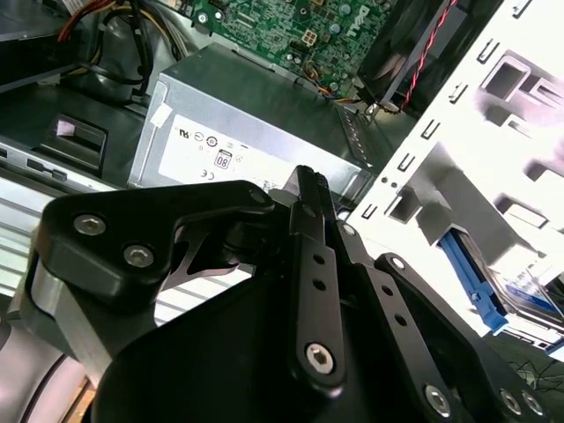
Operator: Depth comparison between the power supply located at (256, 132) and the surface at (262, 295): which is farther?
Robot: the power supply located at (256, 132)
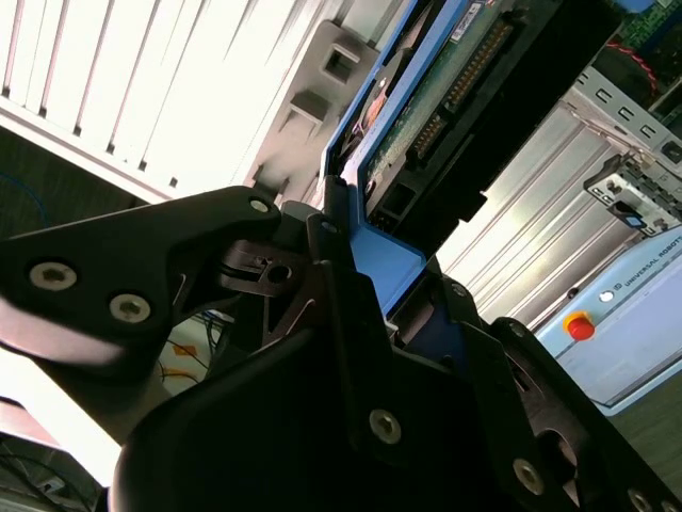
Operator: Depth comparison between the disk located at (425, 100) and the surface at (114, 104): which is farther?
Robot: the surface at (114, 104)
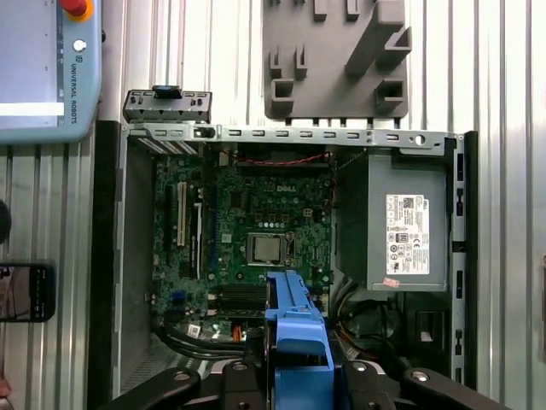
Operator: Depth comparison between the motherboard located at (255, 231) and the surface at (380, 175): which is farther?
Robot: the motherboard located at (255, 231)
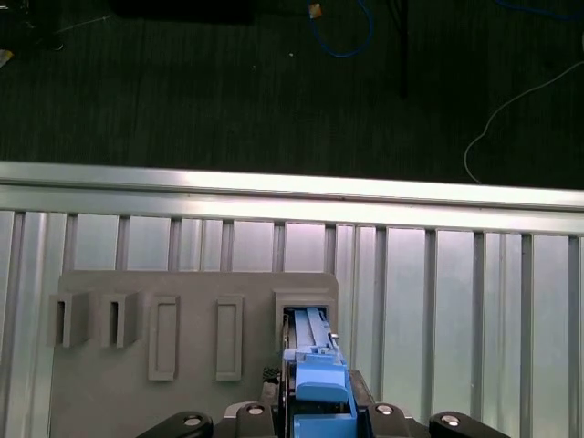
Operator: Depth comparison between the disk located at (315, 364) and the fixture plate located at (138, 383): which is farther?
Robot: the fixture plate
